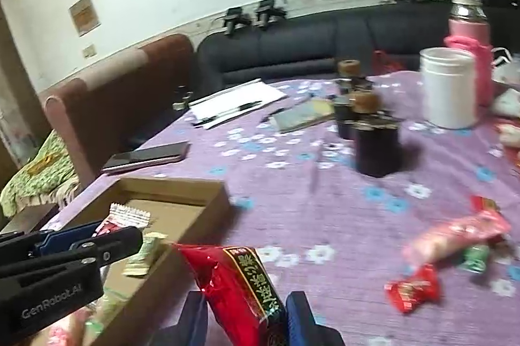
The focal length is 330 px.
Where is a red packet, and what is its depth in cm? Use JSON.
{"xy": [232, 280], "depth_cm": 11.0}
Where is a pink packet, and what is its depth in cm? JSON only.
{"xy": [464, 232], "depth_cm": 22.0}
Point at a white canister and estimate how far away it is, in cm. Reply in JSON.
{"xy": [446, 68], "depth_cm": 34.8}
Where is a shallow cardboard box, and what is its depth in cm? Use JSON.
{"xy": [175, 213], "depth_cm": 41.2}
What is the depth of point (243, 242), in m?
0.337
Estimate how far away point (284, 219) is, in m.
0.346
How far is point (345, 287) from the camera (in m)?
0.255
